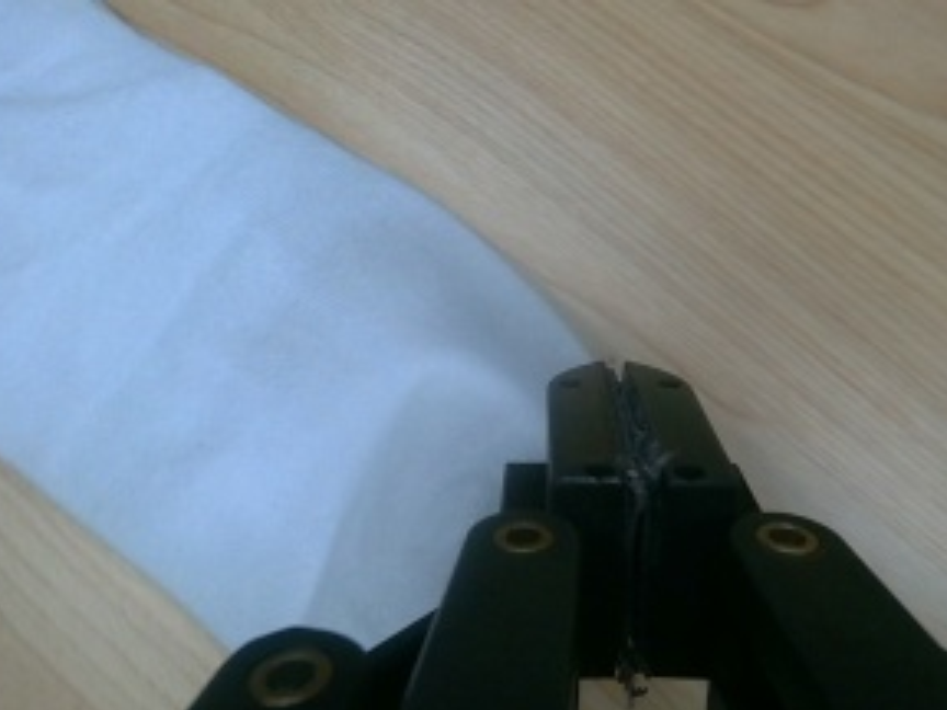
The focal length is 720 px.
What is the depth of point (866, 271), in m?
0.154
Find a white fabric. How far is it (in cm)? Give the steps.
Pixel: (205, 320)
Opposite edges: (20, 469), (275, 114)
Apparent size = √((275 - 20)² + (469 - 114)²) = 437 px
Real size ≈ 8.7 cm
Depth = focal length · real size / apparent size = 720 · 8.7 / 437 = 14.3 cm
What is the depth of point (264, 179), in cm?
14.9
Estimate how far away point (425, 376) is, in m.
0.142
